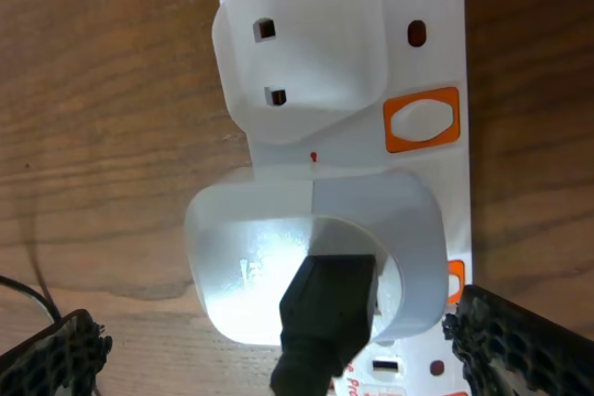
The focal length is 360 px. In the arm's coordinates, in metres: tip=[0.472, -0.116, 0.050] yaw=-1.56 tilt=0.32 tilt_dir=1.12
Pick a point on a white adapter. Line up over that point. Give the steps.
White adapter: pixel (343, 70)
Where the gripper would land: (262, 325)
Offset right in the image ~ 0.016 m
Offset up in the image ~ 0.066 m
Image right, in the arm's axes = (cos(yaw), sin(yaw)) = (cos(-1.56), sin(-1.56)) = (0.011, -1.000)
Image up, in the arm's axes = (-sin(yaw), cos(yaw)) = (1.000, 0.011)
Move = offset right * image right + offset up * image up = 0.016 * (0.011, -1.000) + 0.066 * (1.000, 0.011) = (0.066, -0.015) m
Goal = tip + move = (0.472, -0.116) + (0.066, -0.015) = (0.538, -0.131) m
Length of the move = sqrt(0.066**2 + (-0.015)**2) = 0.068 m
Lined up to begin with (within 0.02 m)? 0.068 >= 0.02, so no
